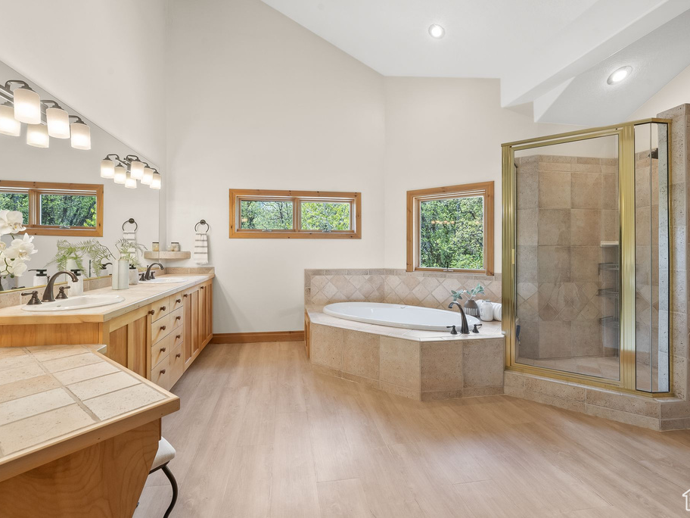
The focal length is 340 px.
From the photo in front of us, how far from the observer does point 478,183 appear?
12.5ft

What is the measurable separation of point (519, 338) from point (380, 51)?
340 centimetres

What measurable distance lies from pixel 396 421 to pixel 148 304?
1812 millimetres

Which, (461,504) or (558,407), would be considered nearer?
(461,504)

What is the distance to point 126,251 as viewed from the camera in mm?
2851

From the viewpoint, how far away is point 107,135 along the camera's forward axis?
263cm

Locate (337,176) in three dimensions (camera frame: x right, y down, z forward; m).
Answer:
(-0.11, -1.05, 4.31)

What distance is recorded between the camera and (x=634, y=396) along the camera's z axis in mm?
2301

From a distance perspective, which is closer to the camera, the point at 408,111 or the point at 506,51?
the point at 506,51

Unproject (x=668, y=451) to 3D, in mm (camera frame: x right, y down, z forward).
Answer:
(1804, 1079, 1983)

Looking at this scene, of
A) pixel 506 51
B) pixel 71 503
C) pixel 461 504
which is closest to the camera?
pixel 71 503

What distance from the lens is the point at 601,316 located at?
2.54 metres

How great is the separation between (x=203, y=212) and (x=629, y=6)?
409 cm

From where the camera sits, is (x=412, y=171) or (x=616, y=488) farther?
(x=412, y=171)

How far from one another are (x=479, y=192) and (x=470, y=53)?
140 centimetres

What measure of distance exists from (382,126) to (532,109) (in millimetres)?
1678

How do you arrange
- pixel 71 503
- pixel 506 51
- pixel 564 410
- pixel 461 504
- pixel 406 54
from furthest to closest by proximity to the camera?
pixel 406 54 > pixel 506 51 > pixel 564 410 > pixel 461 504 > pixel 71 503

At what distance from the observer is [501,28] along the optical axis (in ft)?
9.86

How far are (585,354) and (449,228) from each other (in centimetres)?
190

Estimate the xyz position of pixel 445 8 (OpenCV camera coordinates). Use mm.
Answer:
(890, -2244, 3070)

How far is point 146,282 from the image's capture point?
121 inches

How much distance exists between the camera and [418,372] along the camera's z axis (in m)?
2.59

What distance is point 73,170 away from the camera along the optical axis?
2.18 metres
